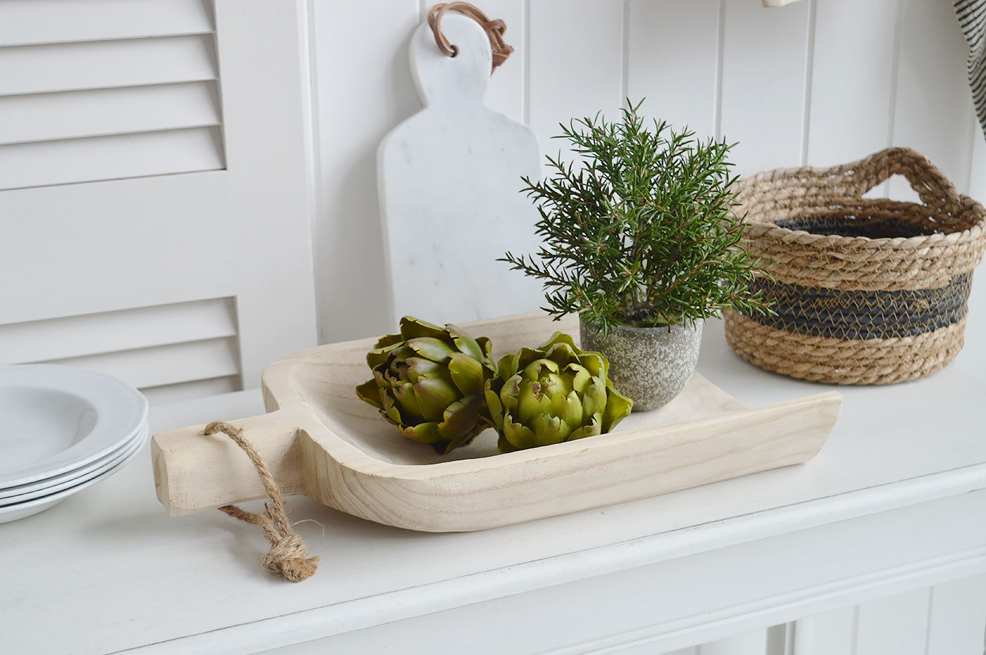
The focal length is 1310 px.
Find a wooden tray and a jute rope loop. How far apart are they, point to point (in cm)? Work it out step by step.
Wooden tray: pixel (472, 475), depth ≈ 83.1 cm
Jute rope loop: pixel (271, 517), depth ≈ 85.2 cm
Difference across the image ≈ 13.4 cm
Depth difference = 85.2 − 83.1 = 2.1 cm
Total distance = √(difference across the image² + depth difference²) = √(13.4² + 2.1²) = 13.6 cm
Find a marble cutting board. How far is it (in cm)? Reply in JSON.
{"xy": [456, 189], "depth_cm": 115.2}
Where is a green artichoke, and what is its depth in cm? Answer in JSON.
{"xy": [553, 396], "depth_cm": 86.9}
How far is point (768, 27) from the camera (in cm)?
127.8
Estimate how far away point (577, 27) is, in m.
1.19
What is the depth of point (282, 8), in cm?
106.0
